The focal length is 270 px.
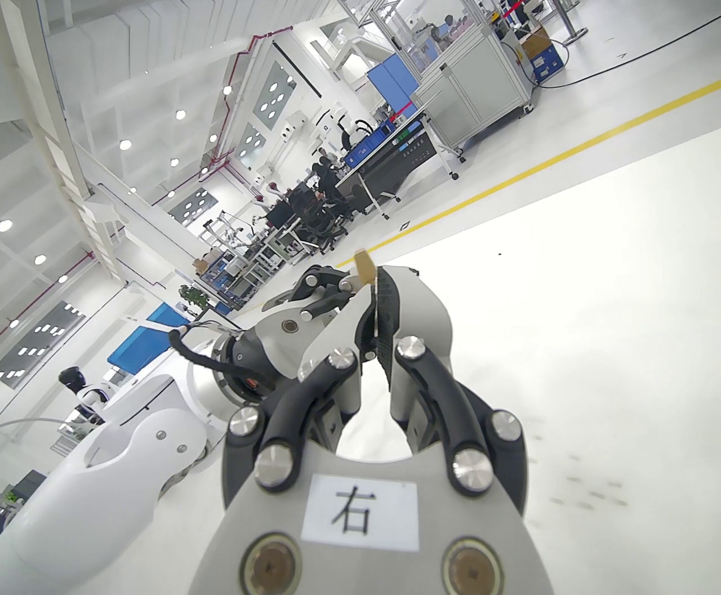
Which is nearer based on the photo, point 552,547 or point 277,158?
point 552,547

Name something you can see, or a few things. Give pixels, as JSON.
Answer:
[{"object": "key", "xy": [372, 332]}, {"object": "padlock", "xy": [365, 265]}]

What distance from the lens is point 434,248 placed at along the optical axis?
51.5cm

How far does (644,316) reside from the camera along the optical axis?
20.2cm

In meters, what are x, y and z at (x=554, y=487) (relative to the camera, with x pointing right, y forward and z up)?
(0.131, 0.175, -0.142)

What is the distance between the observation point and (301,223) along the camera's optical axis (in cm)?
515.6

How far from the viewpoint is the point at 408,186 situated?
3858 mm

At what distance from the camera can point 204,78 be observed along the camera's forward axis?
4258 millimetres

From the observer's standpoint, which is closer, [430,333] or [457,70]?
[430,333]

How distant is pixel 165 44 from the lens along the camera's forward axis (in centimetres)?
301.2

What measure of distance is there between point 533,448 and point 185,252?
5.835 meters

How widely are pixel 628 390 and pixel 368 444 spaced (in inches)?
10.19

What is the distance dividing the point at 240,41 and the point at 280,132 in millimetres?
2087

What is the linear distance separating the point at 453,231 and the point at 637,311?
6.375ft

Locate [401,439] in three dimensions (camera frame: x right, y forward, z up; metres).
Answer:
(0.040, 0.292, -0.173)

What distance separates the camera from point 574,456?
0.587 ft

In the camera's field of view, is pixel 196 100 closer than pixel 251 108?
Yes

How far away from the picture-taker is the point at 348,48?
16.424ft
